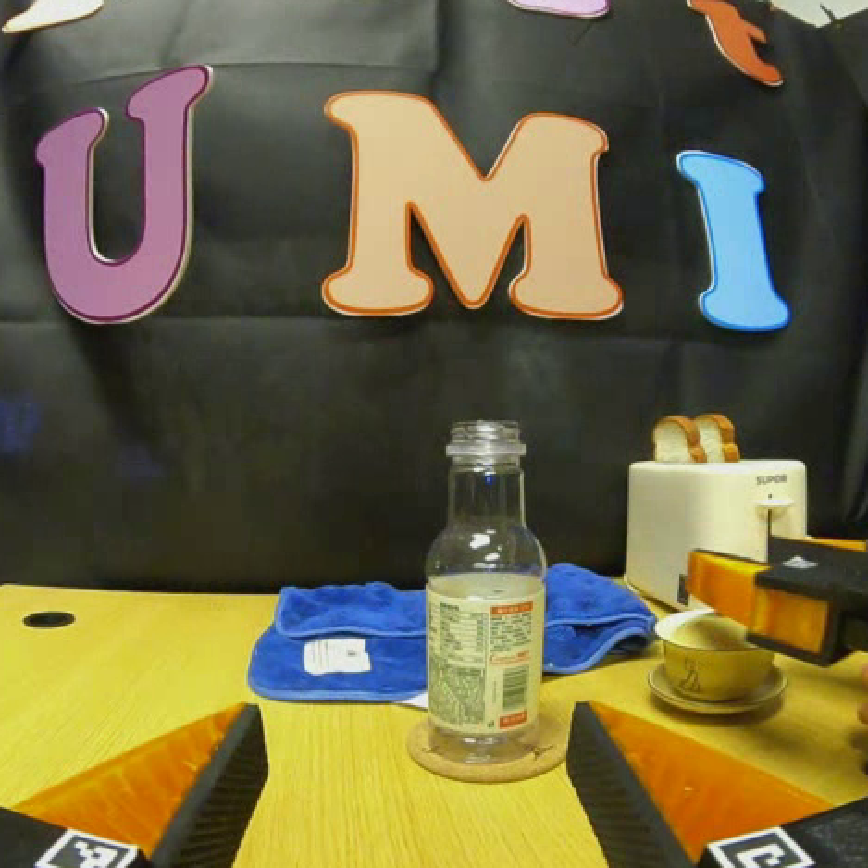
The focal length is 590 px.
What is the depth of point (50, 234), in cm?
53.2
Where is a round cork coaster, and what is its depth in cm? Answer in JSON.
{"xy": [545, 756], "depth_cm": 27.7}
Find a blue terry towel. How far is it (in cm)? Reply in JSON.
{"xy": [339, 648], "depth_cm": 43.6}
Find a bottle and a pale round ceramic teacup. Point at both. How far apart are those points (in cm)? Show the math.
Bottle: at (487, 598), depth ≈ 26.5 cm
Pale round ceramic teacup: at (719, 667), depth ≈ 28.7 cm
Difference across the image ≈ 15.2 cm
Depth difference = 28.7 - 26.5 = 2.2 cm
Distance = √(difference across the image² + depth difference²) = √(15.2² + 2.2²) = 15.4 cm
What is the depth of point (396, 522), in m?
0.635
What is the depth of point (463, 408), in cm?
62.2
